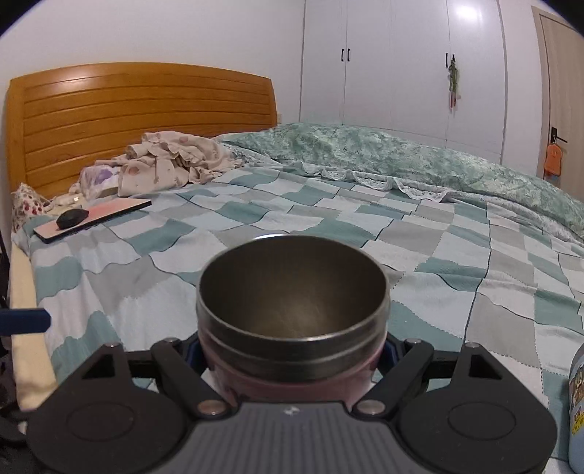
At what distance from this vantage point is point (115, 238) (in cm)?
40.3

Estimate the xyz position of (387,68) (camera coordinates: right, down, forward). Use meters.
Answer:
(0.725, -1.538, 1.642)

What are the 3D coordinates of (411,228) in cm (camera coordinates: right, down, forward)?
(22.6, -6.9, 49.1)

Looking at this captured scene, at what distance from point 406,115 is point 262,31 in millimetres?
1313

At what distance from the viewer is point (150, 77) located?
1.016 metres

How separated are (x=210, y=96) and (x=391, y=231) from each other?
1.491 m

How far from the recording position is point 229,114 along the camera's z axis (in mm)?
1535

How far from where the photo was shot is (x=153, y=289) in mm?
269

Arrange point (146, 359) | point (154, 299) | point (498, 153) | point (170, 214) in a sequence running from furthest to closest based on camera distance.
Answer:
point (498, 153) > point (170, 214) > point (154, 299) > point (146, 359)

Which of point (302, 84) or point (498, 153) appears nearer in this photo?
point (498, 153)

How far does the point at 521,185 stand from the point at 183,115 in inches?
63.59

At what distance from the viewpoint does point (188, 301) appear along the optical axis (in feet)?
0.846

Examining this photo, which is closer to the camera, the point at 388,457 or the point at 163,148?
the point at 388,457

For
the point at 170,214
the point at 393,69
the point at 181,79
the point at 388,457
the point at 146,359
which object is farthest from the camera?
the point at 393,69

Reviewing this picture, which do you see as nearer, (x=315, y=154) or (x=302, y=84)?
(x=315, y=154)

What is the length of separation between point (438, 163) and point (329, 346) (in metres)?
0.958

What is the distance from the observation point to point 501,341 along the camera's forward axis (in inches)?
8.54

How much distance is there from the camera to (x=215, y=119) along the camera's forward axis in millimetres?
1465

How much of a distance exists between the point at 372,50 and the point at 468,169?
65.66 inches

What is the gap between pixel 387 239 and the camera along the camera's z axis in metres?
0.437

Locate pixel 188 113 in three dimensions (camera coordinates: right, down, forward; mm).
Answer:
(-605, -857, 1296)

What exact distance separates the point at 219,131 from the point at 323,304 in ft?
5.595

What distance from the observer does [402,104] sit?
171.1 centimetres
